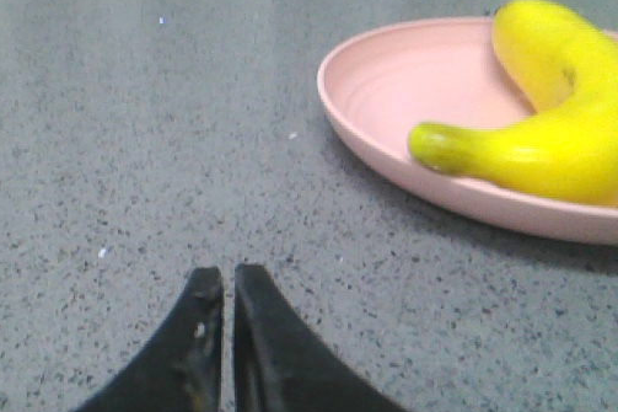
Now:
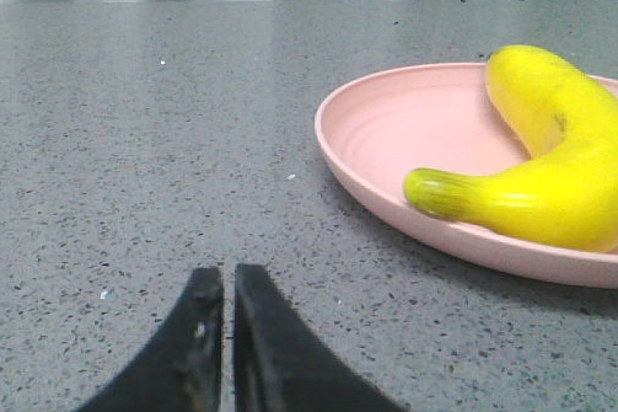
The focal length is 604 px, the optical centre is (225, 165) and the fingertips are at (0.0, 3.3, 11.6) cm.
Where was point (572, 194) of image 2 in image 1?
[581, 148]
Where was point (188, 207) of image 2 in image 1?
[187, 166]
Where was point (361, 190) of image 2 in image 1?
[364, 146]
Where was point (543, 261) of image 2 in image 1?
[549, 217]
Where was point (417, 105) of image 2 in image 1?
[421, 62]
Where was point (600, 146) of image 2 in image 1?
[610, 100]
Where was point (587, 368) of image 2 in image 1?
[592, 325]
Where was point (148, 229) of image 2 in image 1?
[147, 188]
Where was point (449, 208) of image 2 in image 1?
[454, 163]
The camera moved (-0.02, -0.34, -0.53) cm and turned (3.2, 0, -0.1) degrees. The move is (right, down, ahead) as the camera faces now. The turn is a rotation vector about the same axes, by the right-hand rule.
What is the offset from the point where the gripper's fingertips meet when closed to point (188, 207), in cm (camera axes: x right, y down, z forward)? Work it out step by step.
In image 1: (187, 166)
Lens distortion: small
With the camera's turn undone = (187, 166) rotated by (-3.2, 0, 0.1) degrees = (187, 200)
Shift in y = 200 - 207 = -7 px, too small to triangulate
Depth by eye ≈ 27.6 cm
Right of the camera = (x - centre x) · depth / focal length = (188 - 225) · 27.6 / 604 = -1.7 cm
Down from the camera = (y - centre y) · depth / focal length = (207 - 165) · 27.6 / 604 = 1.9 cm
Offset = (right, down, depth) - fingertips = (-1.7, 1.9, 27.6) - (0.0, 3.3, 11.6) = (-1.7, -1.4, 16.0) cm
Between the fingers? no
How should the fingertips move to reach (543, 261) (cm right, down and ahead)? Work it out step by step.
In image 1: (549, 217)
Lens distortion: small
With the camera's turn undone = (549, 217) rotated by (-3.2, 0, 0.1) degrees = (551, 252)
Shift in y = 252 - 261 = -9 px, too small to triangulate
Depth by eye ≈ 20.1 cm
Right of the camera = (x - centre x) · depth / focal length = (543 - 225) · 20.1 / 604 = 10.6 cm
Down from the camera = (y - centre y) · depth / focal length = (261 - 165) · 20.1 / 604 = 3.2 cm
Offset = (right, down, depth) - fingertips = (10.6, 3.2, 20.1) - (0.0, 3.3, 11.6) = (10.6, -0.1, 8.5) cm
Between the fingers? no
